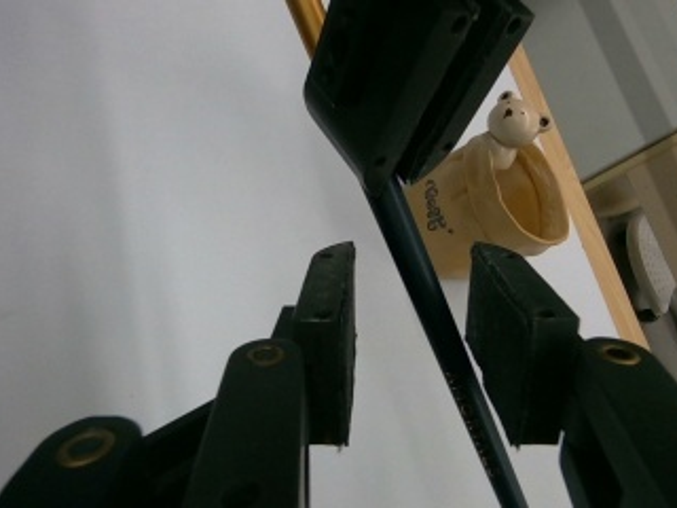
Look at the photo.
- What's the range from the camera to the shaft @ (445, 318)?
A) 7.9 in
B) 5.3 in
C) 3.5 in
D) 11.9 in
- C) 3.5 in
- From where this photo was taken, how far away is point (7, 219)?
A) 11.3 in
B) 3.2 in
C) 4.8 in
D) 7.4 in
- D) 7.4 in
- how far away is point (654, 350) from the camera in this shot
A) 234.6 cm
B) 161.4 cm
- B) 161.4 cm
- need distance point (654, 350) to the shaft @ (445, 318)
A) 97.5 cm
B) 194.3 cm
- B) 194.3 cm
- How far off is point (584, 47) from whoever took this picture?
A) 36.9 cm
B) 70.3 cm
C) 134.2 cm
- C) 134.2 cm
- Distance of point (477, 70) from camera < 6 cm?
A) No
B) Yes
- A) No
